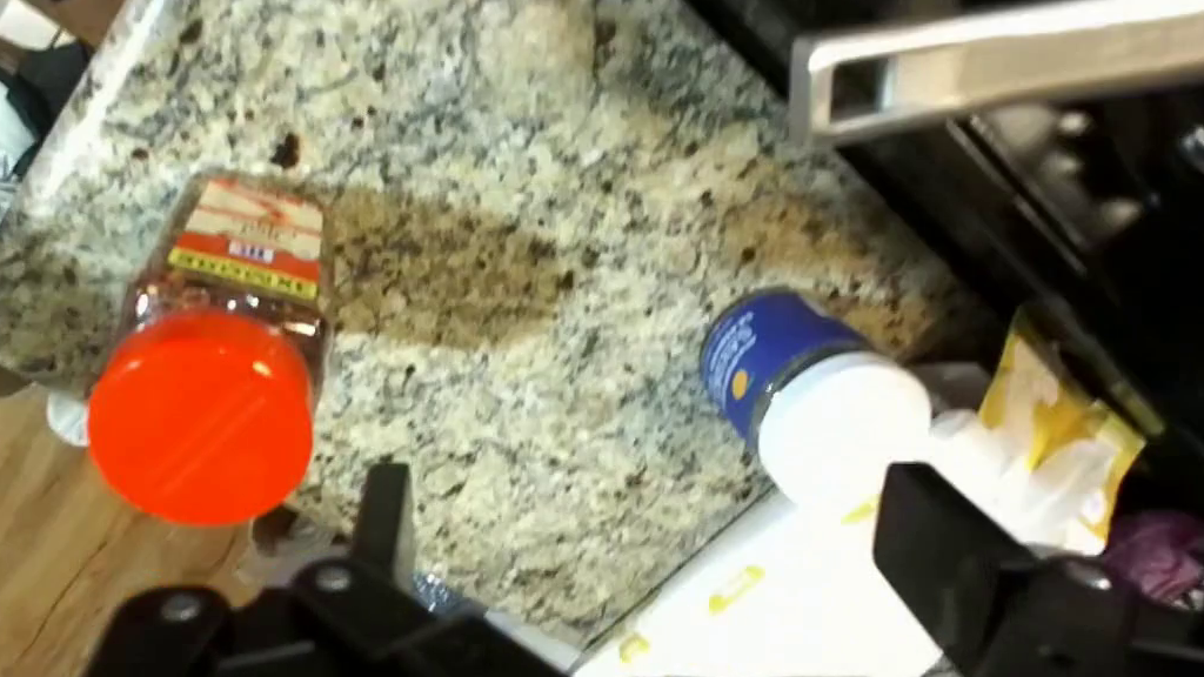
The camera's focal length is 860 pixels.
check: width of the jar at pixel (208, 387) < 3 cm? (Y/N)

N

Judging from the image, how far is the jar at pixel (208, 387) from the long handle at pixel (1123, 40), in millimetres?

216

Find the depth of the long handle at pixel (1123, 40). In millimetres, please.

180

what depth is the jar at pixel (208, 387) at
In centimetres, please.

21.2

